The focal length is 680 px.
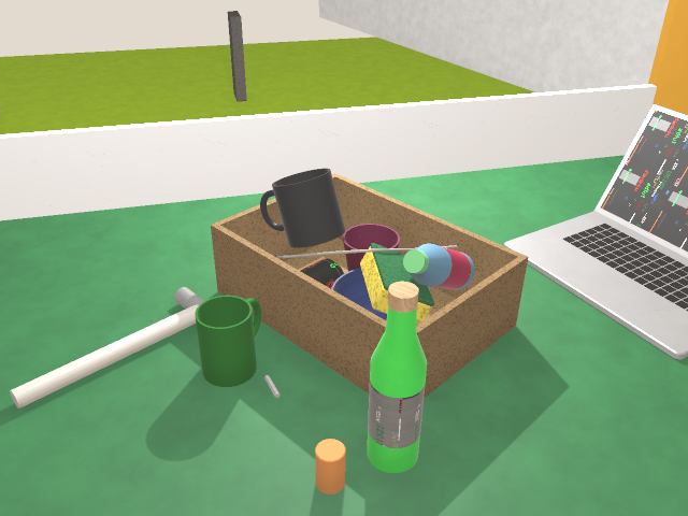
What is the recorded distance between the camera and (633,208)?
1.228 metres

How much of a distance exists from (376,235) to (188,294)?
1.003 feet

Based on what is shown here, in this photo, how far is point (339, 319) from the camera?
0.859 metres

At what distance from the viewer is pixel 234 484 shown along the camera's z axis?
0.750m

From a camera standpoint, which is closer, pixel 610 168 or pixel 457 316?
pixel 457 316

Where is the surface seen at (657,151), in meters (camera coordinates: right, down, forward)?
(0.564, -0.193, 1.211)

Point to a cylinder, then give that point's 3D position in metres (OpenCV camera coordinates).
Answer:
[330, 466], at (-0.014, 0.220, 0.714)

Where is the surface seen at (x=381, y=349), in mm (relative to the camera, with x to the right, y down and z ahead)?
(38, 95, 698)

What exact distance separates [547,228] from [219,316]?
63.8cm

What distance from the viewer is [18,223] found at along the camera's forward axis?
124.7 cm

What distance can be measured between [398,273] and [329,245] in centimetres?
30.2

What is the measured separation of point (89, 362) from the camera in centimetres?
88.7

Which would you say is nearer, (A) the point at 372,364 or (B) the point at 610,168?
(A) the point at 372,364

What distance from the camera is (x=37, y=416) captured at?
32.87 inches

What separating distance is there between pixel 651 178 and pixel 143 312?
904 millimetres

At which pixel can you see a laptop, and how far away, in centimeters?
[685,234], 115.0 centimeters

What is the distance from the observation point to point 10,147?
48.75 inches

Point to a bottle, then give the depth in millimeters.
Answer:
(397, 385), 695 millimeters

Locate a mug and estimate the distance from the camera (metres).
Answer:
(306, 208), 0.975 metres

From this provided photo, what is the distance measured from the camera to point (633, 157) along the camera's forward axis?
4.079 ft

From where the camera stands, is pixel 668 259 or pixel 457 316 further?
pixel 668 259
